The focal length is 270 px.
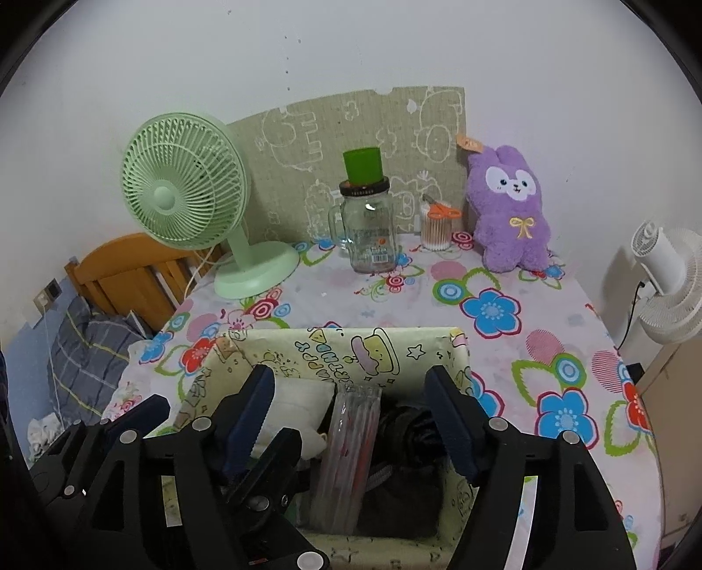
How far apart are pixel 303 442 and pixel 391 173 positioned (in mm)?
452

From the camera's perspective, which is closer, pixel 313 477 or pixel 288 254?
pixel 313 477

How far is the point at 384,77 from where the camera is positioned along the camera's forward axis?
336 millimetres

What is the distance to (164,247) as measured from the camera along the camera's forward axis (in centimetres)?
57.7

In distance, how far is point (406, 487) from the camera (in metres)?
0.144

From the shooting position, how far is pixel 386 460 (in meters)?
0.161

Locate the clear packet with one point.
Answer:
[351,443]

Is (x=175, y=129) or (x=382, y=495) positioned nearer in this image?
(x=382, y=495)

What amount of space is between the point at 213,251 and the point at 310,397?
520mm

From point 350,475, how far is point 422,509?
0.175ft

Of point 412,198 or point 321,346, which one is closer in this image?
point 321,346

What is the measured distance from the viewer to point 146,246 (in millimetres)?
580

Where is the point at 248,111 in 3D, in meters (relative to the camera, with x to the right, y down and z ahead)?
(-0.189, -0.357, 0.393)

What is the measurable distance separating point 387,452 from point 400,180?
44.5cm

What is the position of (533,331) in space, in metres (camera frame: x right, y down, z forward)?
(0.226, 0.038, 0.274)

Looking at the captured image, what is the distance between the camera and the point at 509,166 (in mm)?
346

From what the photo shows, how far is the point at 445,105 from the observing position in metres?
0.351

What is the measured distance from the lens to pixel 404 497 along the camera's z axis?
0.455 ft
